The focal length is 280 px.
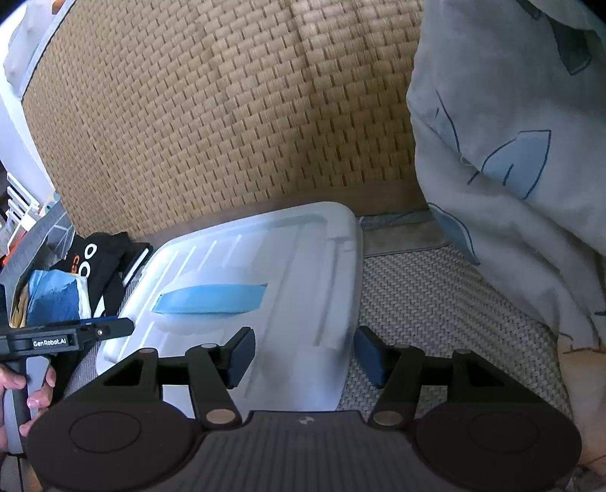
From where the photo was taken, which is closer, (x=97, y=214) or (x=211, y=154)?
(x=211, y=154)

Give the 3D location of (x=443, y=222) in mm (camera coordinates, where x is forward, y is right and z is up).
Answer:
(132, 73, 24)

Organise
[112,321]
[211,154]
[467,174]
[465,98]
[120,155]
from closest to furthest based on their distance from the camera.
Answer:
1. [465,98]
2. [467,174]
3. [112,321]
4. [211,154]
5. [120,155]

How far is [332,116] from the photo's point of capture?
20.6cm

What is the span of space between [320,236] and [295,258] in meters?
0.026

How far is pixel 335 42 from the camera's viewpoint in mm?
168

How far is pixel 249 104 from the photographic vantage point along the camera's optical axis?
224 mm

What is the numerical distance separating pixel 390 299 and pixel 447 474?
13.5cm

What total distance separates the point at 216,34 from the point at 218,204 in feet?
0.623

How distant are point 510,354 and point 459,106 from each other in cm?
11.0

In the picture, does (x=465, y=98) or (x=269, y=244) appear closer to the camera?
(x=465, y=98)

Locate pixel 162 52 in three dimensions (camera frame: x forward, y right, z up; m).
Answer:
(0.200, -0.145, 0.224)

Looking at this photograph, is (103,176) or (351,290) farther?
(103,176)

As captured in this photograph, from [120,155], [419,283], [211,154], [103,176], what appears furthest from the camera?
[103,176]

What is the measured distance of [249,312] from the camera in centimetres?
19.6

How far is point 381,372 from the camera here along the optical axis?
0.098 metres

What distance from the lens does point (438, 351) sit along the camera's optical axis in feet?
0.413

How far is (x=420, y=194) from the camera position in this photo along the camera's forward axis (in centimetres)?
20.8

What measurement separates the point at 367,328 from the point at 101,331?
230 millimetres

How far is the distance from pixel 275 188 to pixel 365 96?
124mm

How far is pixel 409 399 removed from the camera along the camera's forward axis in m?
0.061

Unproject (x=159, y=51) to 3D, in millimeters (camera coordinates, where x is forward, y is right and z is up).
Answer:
(199, -149, 227)

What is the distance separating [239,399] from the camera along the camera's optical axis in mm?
146
